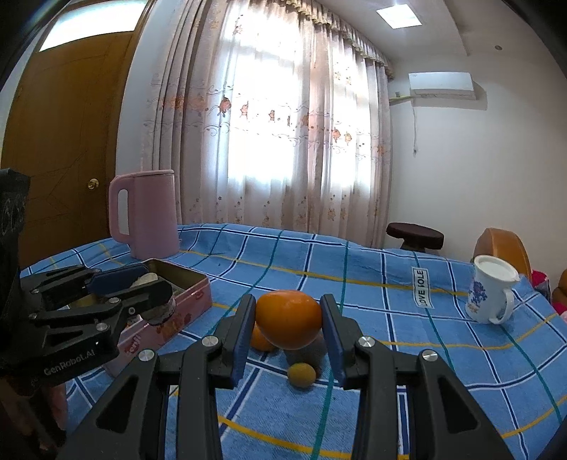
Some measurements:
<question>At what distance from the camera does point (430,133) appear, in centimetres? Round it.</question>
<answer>183</answer>
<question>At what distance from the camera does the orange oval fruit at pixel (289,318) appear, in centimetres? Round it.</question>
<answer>10</answer>
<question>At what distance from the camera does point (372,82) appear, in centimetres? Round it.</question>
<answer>175</answer>
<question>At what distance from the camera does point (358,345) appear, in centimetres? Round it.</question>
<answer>7</answer>
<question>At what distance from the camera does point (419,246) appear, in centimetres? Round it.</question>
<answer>175</answer>
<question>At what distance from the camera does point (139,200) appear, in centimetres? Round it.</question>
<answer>42</answer>
